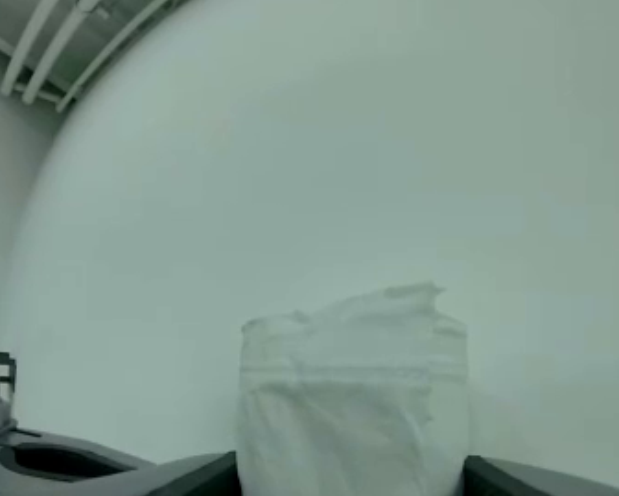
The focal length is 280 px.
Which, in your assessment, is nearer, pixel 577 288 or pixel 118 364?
pixel 577 288

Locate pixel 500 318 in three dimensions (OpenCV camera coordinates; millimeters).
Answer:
(103, 34, 126)

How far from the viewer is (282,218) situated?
0.739 feet

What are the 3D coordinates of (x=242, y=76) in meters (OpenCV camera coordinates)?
(-0.092, -0.231, 0.365)

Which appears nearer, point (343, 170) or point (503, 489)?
point (503, 489)

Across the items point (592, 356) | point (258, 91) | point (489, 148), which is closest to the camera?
point (592, 356)

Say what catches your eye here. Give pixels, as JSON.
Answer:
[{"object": "roll", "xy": [349, 480]}]

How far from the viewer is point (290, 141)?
0.261 m

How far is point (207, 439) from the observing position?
0.575ft

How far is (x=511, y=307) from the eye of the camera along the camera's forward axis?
125 millimetres

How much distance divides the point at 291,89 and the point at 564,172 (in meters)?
0.266

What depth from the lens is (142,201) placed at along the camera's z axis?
0.334 metres

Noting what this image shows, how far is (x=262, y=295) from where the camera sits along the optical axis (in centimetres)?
20.4

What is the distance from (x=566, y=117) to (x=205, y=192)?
317mm

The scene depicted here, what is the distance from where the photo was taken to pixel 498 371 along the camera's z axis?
115mm

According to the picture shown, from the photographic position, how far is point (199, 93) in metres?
0.396

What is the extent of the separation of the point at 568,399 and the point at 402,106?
0.781 ft

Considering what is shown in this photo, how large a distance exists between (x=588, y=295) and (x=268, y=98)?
33.9cm
